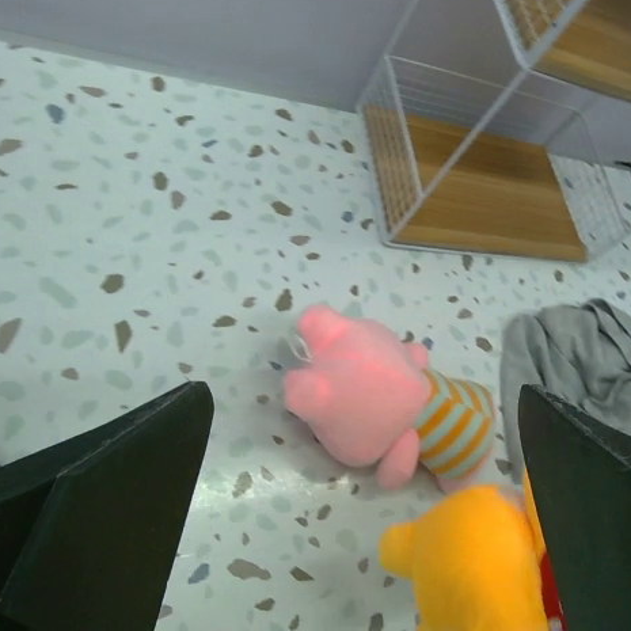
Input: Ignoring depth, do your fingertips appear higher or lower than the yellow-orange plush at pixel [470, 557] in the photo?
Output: Higher
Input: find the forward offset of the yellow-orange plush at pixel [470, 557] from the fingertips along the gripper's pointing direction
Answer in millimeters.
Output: 7 mm
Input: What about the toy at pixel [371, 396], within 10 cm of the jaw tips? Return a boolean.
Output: False
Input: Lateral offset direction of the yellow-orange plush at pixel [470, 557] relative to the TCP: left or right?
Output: Right
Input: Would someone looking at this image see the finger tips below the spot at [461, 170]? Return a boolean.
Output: True
